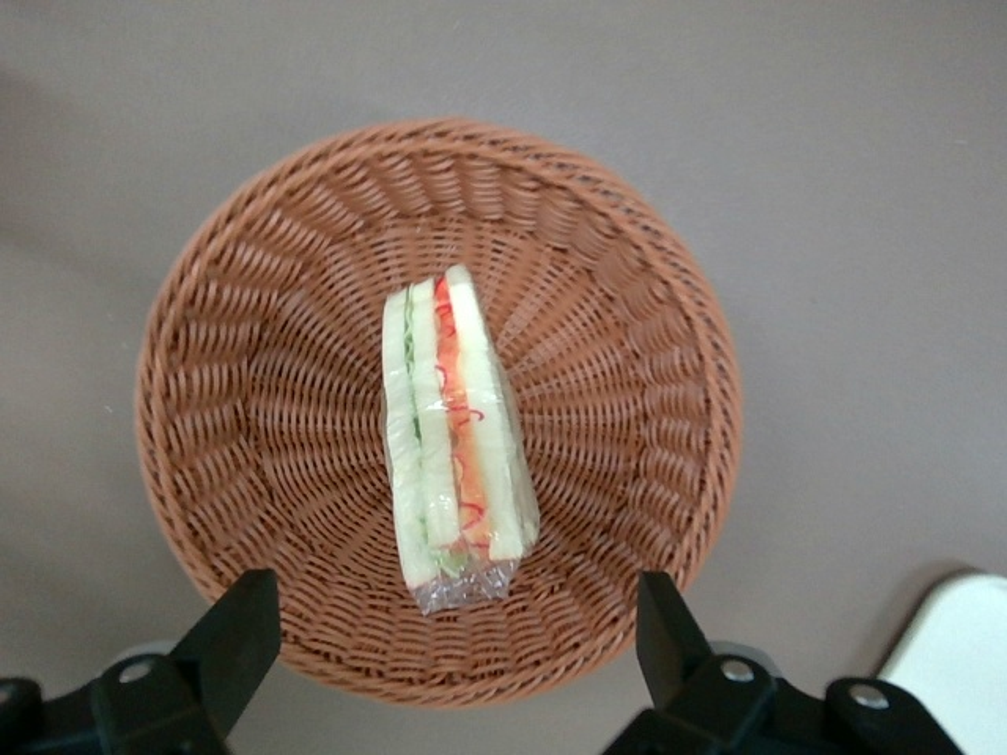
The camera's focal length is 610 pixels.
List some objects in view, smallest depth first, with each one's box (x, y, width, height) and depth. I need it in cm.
1. wrapped sandwich: [382, 266, 156, 347]; 23.2 cm
2. brown wicker basket: [137, 120, 604, 586]; 33.5 cm
3. white plastic object: [880, 574, 127, 181]; 37.7 cm

